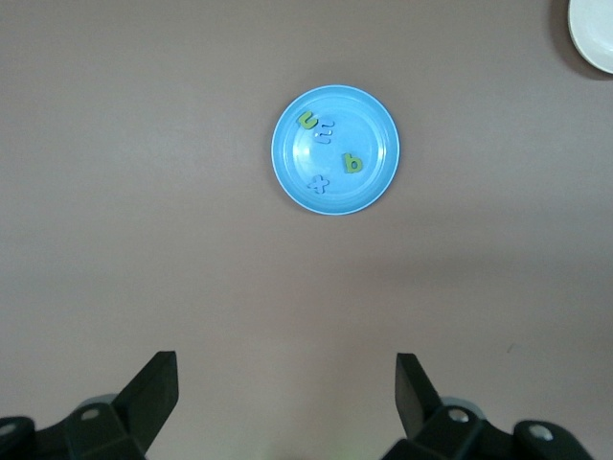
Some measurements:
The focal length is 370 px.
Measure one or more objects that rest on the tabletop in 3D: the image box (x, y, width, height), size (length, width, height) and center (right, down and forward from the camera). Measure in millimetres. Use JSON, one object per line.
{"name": "blue plate", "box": [272, 85, 127, 130], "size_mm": [196, 193, 21], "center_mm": [45, -124, 595]}

